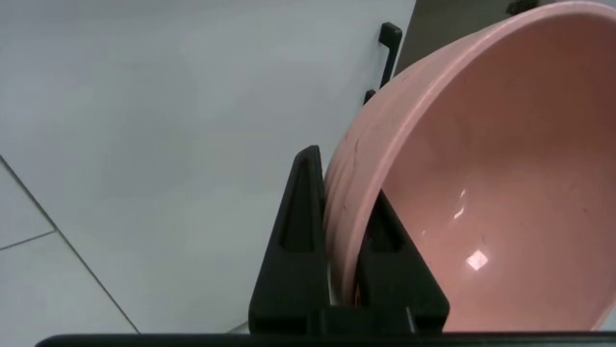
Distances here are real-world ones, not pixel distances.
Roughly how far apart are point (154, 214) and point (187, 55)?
16.2 centimetres

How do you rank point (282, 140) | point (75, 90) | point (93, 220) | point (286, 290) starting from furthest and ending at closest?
point (282, 140) > point (93, 220) > point (75, 90) > point (286, 290)

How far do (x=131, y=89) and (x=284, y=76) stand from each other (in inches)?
5.33

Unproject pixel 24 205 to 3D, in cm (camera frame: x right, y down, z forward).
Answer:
(-21.7, 2.1, 24.0)

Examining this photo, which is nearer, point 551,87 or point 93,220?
point 551,87

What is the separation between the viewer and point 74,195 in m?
0.256

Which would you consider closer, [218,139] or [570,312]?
[570,312]

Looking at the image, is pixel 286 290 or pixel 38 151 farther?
pixel 38 151

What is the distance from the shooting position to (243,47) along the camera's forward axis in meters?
0.264

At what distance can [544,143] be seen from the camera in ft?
0.458

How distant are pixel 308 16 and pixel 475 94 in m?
0.200

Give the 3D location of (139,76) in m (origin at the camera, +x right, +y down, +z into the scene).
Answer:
(-0.124, -0.075, 0.231)

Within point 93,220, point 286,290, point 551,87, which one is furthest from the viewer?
point 93,220

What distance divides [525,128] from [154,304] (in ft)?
1.418

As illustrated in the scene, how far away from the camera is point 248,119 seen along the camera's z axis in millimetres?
313

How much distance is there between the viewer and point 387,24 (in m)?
0.336

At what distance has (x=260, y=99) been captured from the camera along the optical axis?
30.7cm

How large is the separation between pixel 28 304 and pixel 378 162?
1.235 feet

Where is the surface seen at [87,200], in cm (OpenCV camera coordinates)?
(-18.7, 1.9, 26.5)

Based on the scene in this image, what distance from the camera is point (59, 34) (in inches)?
7.48

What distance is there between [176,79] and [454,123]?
0.682ft

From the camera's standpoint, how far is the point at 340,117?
1.291ft

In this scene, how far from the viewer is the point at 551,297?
0.477 feet
